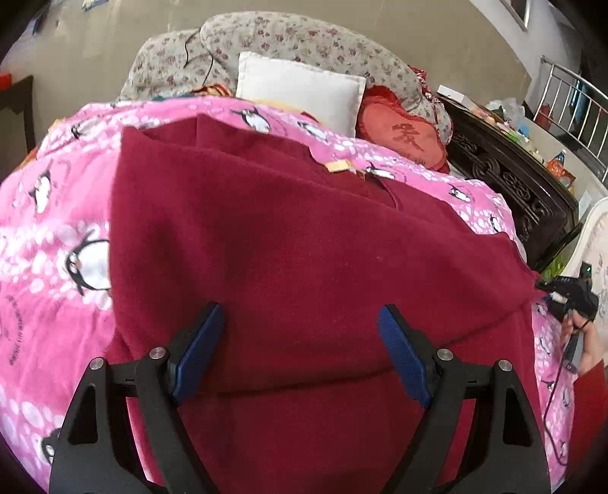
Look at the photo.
nearer the camera, the surface at (335, 165) or the surface at (448, 361):
surface at (448, 361)
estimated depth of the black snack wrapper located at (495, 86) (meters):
no black snack wrapper in this image
